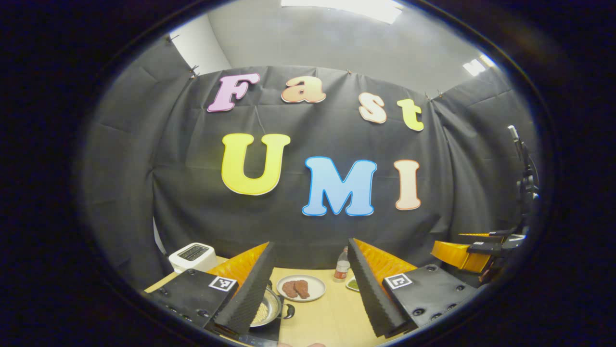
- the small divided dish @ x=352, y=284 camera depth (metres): 0.498
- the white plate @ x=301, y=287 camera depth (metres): 0.479
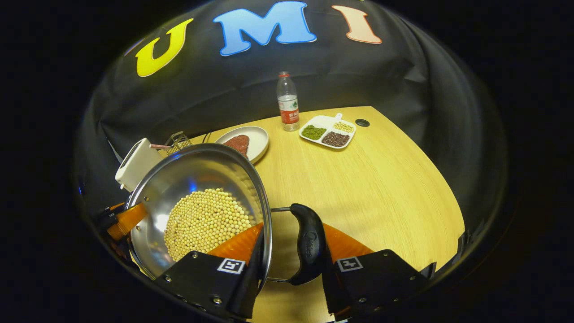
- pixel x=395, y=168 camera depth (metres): 0.303
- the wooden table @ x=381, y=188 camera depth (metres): 0.275
